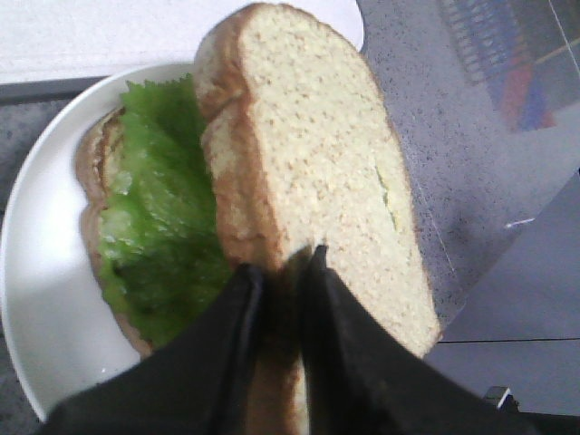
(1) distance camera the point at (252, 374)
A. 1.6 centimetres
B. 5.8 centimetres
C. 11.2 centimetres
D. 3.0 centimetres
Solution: C
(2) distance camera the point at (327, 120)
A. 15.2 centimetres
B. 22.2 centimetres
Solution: A
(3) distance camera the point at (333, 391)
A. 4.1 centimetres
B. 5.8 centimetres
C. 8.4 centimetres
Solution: C
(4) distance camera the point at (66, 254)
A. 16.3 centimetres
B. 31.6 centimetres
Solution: A
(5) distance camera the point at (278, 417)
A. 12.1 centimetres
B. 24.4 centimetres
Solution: A
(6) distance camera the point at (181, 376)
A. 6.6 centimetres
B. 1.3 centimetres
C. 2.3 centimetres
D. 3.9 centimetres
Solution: A
